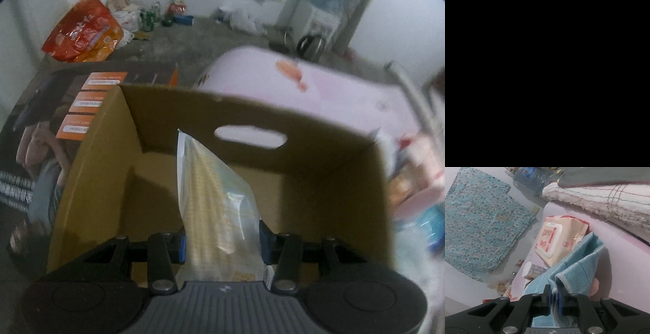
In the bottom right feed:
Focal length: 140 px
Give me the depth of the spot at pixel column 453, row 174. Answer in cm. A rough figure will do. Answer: Maybe 139 centimeters.
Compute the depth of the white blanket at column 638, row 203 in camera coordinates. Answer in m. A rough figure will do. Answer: I'd estimate 0.17 meters.
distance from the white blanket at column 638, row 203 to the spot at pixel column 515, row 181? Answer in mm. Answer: approx 1706 millimeters
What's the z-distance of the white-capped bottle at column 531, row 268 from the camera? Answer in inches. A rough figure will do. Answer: The depth is 14 inches.
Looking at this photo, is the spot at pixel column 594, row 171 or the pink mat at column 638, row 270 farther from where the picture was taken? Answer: The spot at pixel column 594, row 171 is more distant.
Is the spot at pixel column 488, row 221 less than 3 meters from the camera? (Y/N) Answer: Y.
